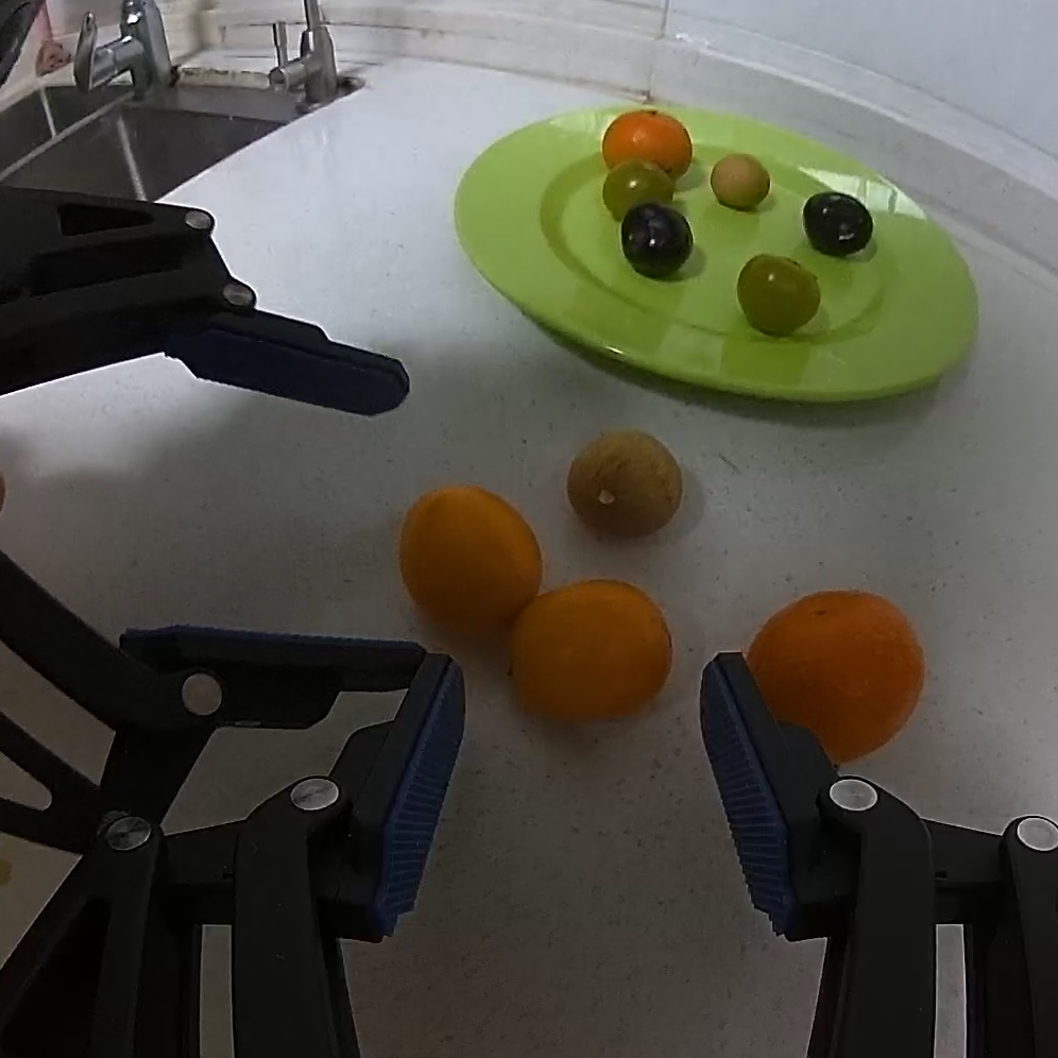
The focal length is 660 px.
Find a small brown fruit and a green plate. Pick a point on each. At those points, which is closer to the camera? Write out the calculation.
Small brown fruit: pixel (623, 479), depth ≈ 15.9 cm
Green plate: pixel (900, 311), depth ≈ 22.7 cm
Compare the depths: 15.9 < 22.7
Closer: small brown fruit
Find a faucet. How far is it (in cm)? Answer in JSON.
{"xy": [309, 72], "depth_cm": 35.8}
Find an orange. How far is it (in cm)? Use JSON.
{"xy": [840, 666], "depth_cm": 12.1}
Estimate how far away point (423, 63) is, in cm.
40.6
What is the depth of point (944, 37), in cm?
25.2
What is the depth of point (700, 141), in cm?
30.1
